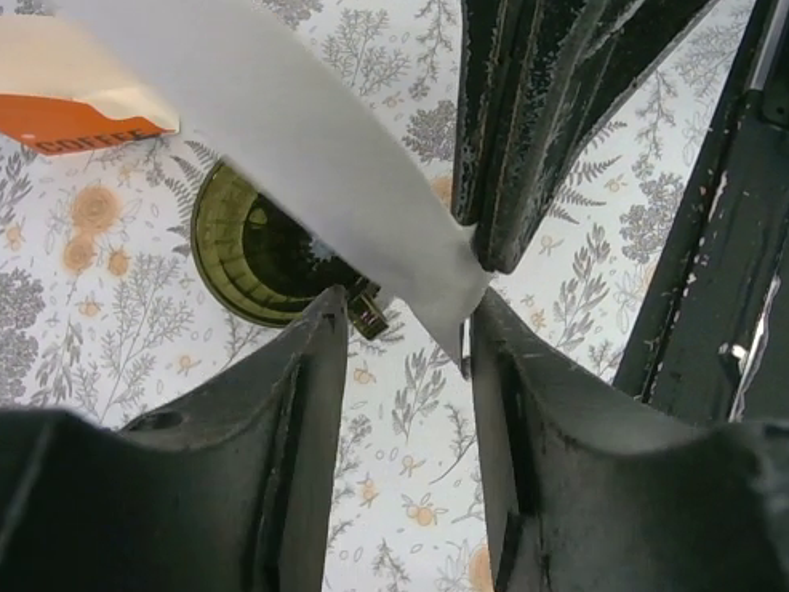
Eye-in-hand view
Which of the white filter or the orange-and-cream pack does not have the other one to its left, from the camera's view?
[A] the orange-and-cream pack
[B] the white filter
-> A
Is this statement false or true: the orange-and-cream pack is not to the left of the white filter?
[A] true
[B] false
-> B
Is it correct to say that the orange-and-cream pack sits nearer to the camera than the white filter?
[A] no
[B] yes
-> A
Compared with the white filter, does the orange-and-cream pack need the focus ring turned more toward infinity?
[A] yes
[B] no
-> A
